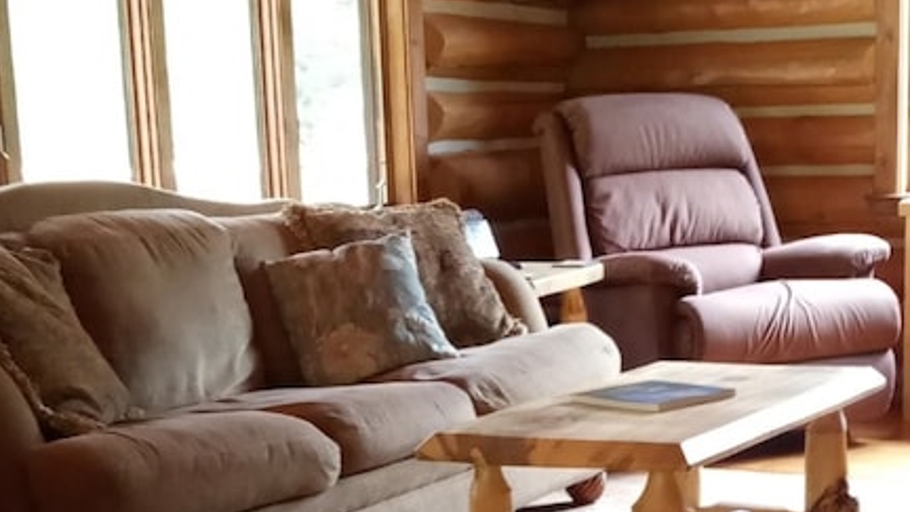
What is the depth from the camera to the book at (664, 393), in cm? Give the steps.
Opposite edges: (574, 398), (733, 397)
Physical span across the line of sight ≈ 33.2 cm
Span in pixels = √((733 − 574)² + (398 − 397)²) = 159 px
Focal length ≈ 1810 px
Depth = focal length × physical span / span in pixels = 1810 × 33.2 / 159 = 377.9 cm
